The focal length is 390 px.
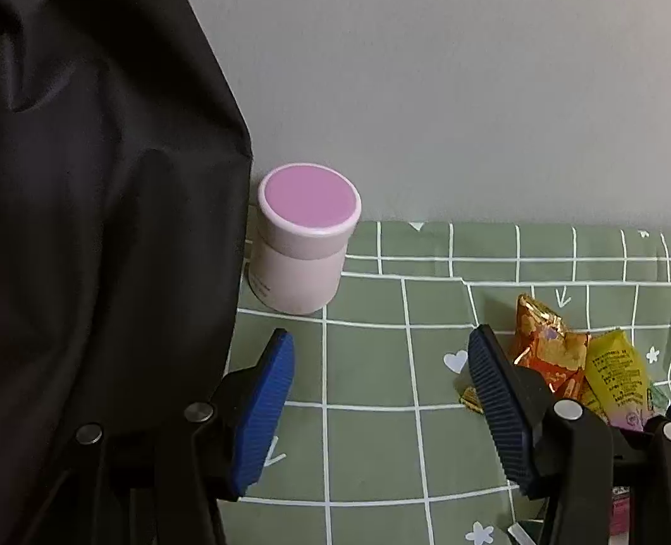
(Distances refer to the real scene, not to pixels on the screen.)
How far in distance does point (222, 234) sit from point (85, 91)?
0.292 ft

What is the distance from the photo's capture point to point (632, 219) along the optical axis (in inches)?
9.59

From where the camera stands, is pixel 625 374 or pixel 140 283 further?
pixel 625 374

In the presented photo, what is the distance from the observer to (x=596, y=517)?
0.140ft

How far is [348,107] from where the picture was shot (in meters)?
0.192

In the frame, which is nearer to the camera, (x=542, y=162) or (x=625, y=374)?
(x=625, y=374)

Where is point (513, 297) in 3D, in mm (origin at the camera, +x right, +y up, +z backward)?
(120, -18, -245)

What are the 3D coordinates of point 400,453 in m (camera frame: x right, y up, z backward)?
(0.030, -0.091, -0.177)

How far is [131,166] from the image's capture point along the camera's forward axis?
5.90 inches

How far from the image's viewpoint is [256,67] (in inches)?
6.81

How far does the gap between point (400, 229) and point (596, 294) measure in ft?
0.516

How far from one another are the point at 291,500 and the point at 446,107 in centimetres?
21.1

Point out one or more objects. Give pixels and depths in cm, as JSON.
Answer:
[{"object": "pink jar", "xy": [305, 238], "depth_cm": 17.0}, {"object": "green checked cloth", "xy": [371, 472], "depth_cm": 16.9}]

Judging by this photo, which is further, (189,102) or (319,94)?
(319,94)

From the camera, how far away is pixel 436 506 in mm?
161

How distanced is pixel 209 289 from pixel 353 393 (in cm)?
9.2

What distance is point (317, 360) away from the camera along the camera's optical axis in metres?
0.202

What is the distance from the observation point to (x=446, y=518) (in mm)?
157
